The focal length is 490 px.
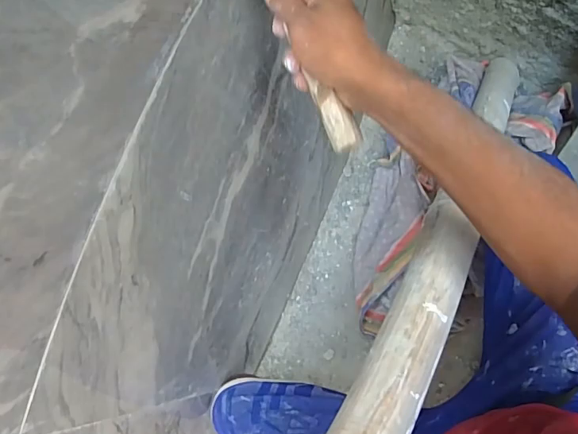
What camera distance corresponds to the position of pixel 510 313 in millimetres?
565

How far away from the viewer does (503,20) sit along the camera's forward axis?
75.9 cm

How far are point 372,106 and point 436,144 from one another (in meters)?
0.06

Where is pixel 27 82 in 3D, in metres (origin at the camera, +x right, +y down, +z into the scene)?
(-0.147, -0.082, 0.245)

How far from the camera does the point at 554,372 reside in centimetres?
50.4

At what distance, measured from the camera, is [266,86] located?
1.713 feet

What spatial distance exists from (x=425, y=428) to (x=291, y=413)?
0.21 metres

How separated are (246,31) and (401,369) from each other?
13.10 inches

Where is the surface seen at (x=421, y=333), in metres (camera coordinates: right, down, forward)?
(0.112, 0.095, 0.388)

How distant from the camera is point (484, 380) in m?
0.56

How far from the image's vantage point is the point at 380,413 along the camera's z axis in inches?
13.04

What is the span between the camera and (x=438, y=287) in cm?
42.8

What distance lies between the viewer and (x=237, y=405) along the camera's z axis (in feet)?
2.30

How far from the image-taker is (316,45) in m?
0.35

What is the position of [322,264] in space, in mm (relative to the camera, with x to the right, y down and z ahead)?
(65, 89, 927)
